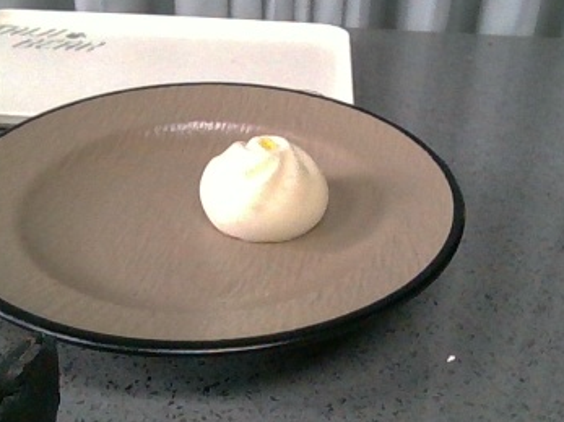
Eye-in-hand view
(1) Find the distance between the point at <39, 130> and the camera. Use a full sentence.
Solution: The image puts the point at <39, 130> at a depth of 0.326 m.
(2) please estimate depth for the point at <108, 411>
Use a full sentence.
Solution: Along the camera's viewing axis, the point at <108, 411> is 0.230 m out.
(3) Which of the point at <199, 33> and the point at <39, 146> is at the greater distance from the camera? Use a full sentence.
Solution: Checking the point at <199, 33> against the point at <39, 146>, the farther from the camera turns out to be the point at <199, 33>.
